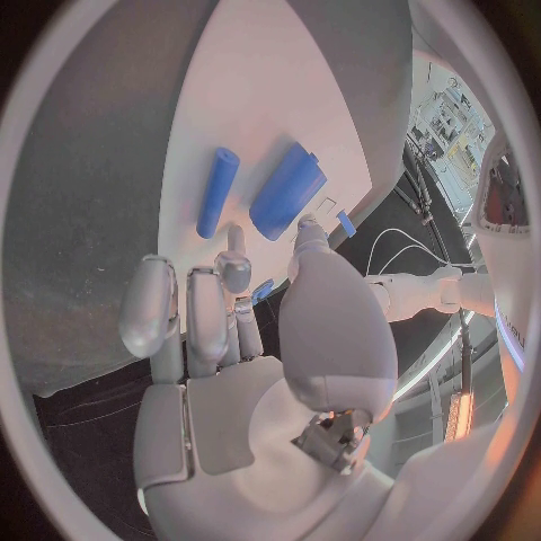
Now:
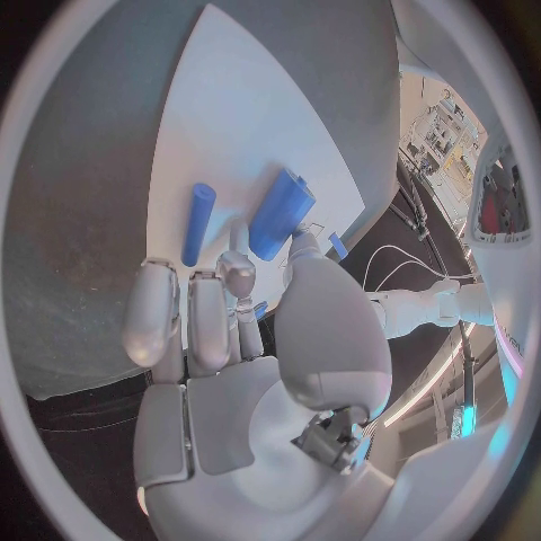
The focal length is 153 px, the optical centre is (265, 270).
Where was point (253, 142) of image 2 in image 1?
[276, 109]
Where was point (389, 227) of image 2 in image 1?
[394, 209]
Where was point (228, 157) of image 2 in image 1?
[251, 122]
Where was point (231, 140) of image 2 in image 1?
[256, 104]
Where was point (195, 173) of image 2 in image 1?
[217, 136]
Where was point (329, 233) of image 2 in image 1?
[338, 211]
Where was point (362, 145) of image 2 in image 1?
[375, 124]
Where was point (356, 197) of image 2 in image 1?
[365, 176]
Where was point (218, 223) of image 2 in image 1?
[235, 193]
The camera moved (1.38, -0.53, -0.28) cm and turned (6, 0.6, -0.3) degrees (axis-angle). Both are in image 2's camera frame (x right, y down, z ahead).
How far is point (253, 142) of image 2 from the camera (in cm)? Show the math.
Same point in image 1: (276, 109)
Lens distortion: too large to triangulate
Estimated depth ~ 8.2 cm
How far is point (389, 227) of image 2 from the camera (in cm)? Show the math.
Same point in image 1: (394, 209)
Lens distortion: too large to triangulate
Estimated depth ~ 55.0 cm
